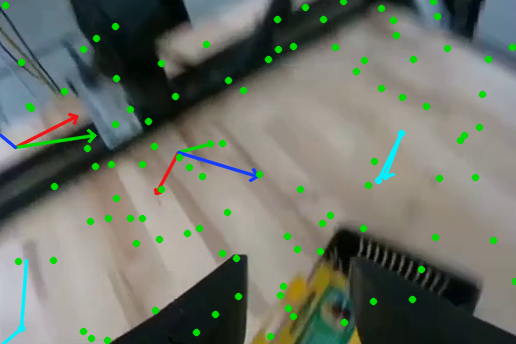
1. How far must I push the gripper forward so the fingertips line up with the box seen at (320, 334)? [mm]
Approximately 120 millimeters.
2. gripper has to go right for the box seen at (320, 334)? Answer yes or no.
yes
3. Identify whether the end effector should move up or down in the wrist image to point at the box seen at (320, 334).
The answer is down.
